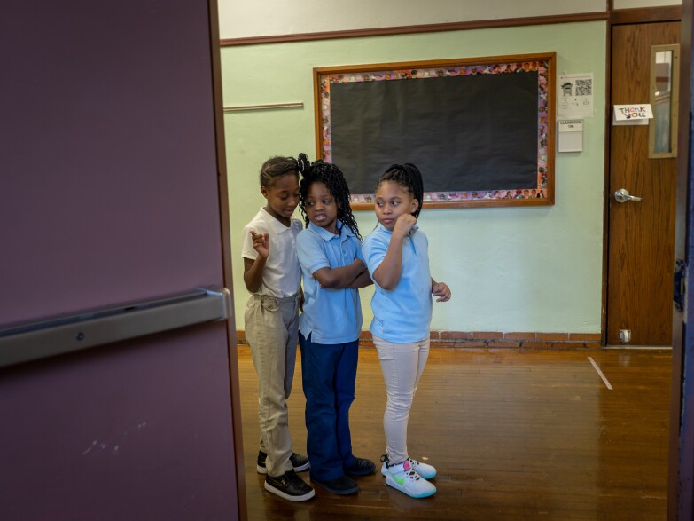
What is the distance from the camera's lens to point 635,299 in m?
3.68

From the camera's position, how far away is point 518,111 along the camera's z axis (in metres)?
3.59

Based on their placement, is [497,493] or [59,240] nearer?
[59,240]

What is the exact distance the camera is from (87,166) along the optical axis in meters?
0.82

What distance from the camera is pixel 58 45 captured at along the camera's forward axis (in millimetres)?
787

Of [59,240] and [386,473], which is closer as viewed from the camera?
[59,240]

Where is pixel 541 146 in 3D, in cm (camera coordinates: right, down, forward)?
(122, -71, 361)

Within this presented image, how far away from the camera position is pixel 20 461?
0.78 m

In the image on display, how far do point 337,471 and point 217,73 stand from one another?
152 centimetres

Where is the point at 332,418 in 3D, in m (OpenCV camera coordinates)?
(-0.05, 0.55, 2.03)

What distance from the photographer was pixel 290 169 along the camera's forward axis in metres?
2.04

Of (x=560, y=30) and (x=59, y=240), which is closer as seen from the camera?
(x=59, y=240)

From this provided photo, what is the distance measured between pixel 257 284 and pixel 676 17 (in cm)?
310

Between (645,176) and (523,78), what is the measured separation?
974 millimetres

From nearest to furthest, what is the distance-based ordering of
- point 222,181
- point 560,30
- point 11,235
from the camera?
point 11,235 < point 222,181 < point 560,30

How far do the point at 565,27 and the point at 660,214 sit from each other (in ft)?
4.25

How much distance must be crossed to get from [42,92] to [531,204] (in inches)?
129

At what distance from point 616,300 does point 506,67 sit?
5.36 ft

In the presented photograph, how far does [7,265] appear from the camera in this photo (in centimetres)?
75

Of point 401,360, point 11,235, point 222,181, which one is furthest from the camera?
point 401,360

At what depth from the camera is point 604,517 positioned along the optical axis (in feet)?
6.02

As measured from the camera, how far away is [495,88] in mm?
3603

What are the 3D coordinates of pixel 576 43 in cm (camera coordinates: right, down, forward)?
(140, -132, 350)
